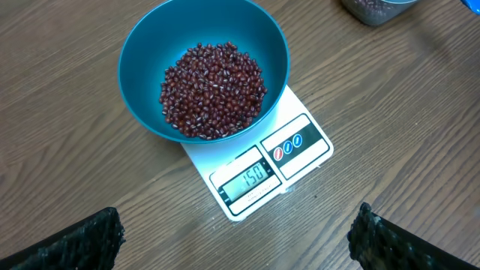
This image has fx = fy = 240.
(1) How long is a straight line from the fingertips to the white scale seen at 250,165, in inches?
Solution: 7.7
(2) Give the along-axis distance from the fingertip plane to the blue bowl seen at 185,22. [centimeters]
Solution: 24.2
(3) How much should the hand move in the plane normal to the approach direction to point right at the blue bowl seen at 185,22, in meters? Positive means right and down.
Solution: (-0.065, -0.066)
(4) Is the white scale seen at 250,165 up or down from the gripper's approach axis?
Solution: down
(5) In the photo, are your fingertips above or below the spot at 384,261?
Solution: above
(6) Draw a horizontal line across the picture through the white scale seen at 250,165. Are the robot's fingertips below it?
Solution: yes
